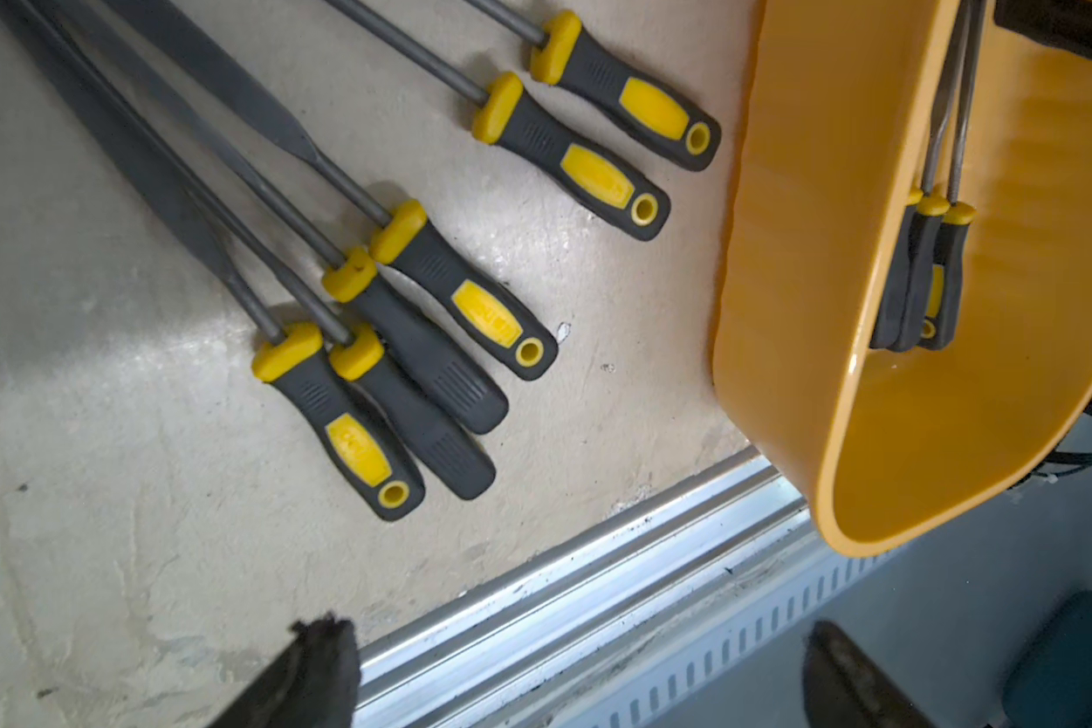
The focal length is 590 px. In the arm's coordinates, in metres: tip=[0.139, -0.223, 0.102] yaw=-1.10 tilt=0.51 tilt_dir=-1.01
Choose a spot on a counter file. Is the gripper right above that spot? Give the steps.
Counter file: at (464, 300)
Going straight down, the gripper lands at: (442, 413)
Offset right in the image: about 0.009 m
Offset up in the image: about 0.028 m
Image right, in the arm's axes = (cos(yaw), sin(yaw)) = (cos(-1.10), sin(-1.10)) = (0.454, -0.891)
Image up, in the arm's axes = (-sin(yaw), cos(yaw)) = (0.891, 0.454)
Move = offset right * image right + offset up * image up = 0.009 * (0.454, -0.891) + 0.028 * (0.891, 0.454) = (0.029, 0.005) m
New position = tip + move = (0.139, -0.223) + (0.029, 0.005) = (0.168, -0.218) m
Distance to move = sqrt(0.029^2 + 0.005^2) = 0.029 m
Lined up (within 0.02 m)? 0.029 >= 0.02, so no
